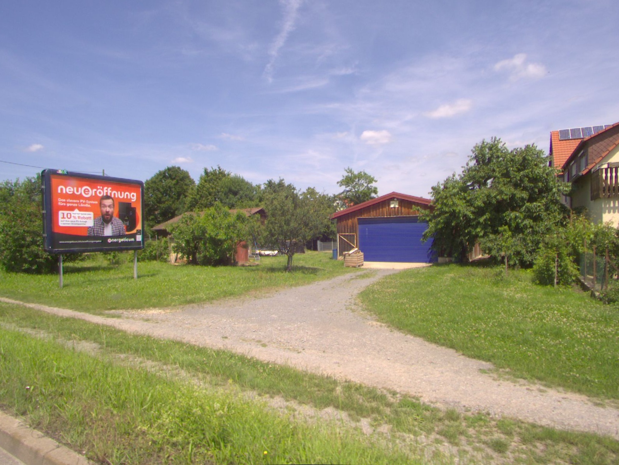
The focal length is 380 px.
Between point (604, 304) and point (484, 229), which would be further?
point (484, 229)

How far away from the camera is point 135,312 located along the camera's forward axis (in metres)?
10.1

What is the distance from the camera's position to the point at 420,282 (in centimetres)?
1458

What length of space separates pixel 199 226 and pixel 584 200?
20.8 meters

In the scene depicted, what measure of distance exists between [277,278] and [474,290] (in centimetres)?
849

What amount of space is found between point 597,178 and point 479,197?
16.5 ft

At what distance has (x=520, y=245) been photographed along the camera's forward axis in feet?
60.8

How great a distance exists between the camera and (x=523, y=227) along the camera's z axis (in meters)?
18.9

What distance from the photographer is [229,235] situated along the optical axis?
20.8 metres

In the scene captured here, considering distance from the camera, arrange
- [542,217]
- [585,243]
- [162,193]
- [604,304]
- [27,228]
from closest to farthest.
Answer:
[604,304] < [585,243] < [27,228] < [542,217] < [162,193]

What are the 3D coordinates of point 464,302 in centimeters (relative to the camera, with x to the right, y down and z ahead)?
(401, 175, 985)

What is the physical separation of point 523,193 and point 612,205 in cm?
378

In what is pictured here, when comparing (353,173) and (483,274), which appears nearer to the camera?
(483,274)

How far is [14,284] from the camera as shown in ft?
47.4

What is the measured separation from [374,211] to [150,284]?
729 inches

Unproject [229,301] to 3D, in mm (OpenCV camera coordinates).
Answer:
(-2522, 2092, 11947)

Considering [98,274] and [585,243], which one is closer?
[585,243]

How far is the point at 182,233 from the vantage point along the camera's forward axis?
21.8 m

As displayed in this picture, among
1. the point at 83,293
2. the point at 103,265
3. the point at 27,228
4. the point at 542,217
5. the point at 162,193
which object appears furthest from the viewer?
the point at 162,193

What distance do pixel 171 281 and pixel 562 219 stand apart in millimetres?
18443

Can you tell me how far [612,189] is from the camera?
606 inches

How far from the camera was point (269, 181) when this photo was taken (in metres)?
64.6

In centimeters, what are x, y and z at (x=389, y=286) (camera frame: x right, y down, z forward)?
(297, 191, 1406)
